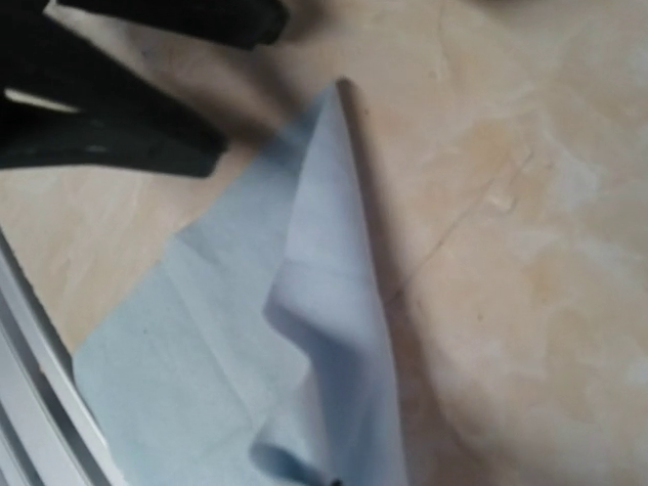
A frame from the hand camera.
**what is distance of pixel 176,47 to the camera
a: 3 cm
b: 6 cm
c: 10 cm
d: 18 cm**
d

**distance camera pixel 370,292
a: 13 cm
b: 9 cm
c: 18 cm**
a

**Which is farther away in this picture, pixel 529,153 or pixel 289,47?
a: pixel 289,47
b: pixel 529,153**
a

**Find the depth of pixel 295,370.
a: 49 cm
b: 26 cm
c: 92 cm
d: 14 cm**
d

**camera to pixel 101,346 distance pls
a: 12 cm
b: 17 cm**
b

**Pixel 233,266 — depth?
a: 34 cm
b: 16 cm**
b

